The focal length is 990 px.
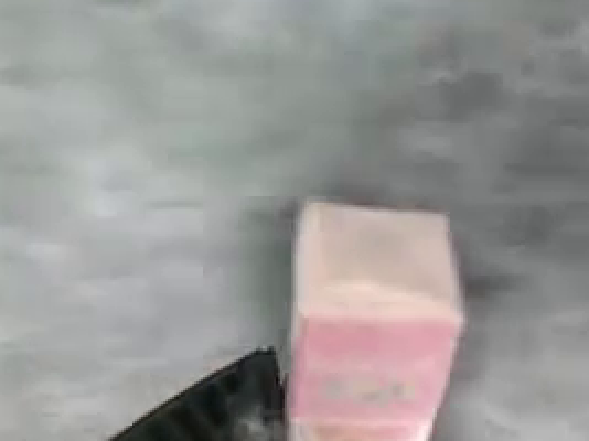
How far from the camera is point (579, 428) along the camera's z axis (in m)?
0.132

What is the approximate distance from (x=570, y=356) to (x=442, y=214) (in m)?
0.029

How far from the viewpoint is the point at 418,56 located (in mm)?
94

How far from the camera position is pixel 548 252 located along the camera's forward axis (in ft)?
0.362

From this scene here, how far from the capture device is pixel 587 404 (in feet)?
0.421

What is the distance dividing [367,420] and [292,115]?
34 mm

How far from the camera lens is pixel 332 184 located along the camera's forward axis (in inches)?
4.14

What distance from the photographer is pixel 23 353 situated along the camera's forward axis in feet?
0.416

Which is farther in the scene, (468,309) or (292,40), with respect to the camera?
(468,309)

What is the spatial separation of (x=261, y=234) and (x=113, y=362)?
0.098ft

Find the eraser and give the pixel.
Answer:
(373,364)

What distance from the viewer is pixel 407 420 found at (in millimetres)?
106

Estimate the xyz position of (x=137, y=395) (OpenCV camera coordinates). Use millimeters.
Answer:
(-20, 23, 131)

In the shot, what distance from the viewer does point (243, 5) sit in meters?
0.091

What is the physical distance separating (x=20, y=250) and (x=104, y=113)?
0.075 feet

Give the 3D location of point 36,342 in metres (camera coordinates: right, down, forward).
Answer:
(-0.032, 0.015, 0.125)

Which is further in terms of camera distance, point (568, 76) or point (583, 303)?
point (583, 303)

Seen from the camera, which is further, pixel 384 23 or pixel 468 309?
pixel 468 309
